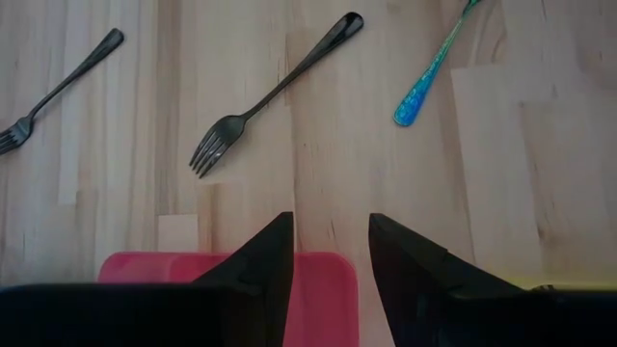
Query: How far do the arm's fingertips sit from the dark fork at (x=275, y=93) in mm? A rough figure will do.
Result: ~206 millimetres
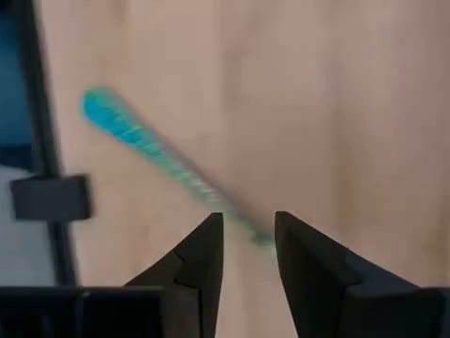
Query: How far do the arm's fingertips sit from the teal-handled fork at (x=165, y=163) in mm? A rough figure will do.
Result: ~60 millimetres
